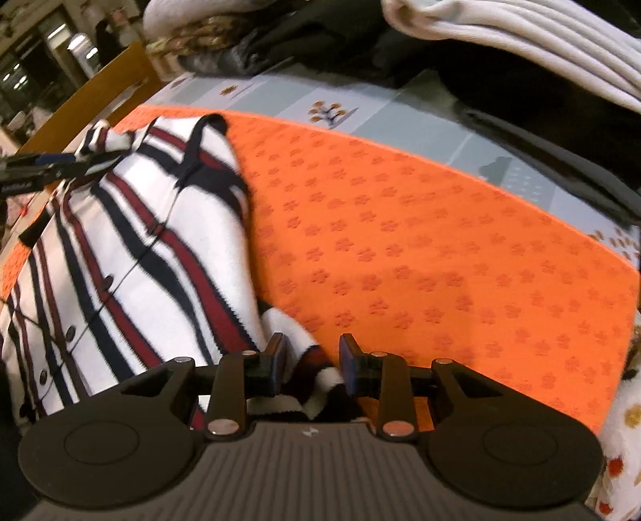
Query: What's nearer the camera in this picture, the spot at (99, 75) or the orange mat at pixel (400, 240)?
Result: the orange mat at pixel (400, 240)
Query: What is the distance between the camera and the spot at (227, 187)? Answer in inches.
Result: 9.0 inches
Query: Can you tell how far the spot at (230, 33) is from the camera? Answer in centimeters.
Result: 31.2 centimeters
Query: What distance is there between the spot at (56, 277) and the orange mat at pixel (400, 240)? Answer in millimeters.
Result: 380 millimeters
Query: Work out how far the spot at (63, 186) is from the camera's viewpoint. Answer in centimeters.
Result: 33.4 centimeters
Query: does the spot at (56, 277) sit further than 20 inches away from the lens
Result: no
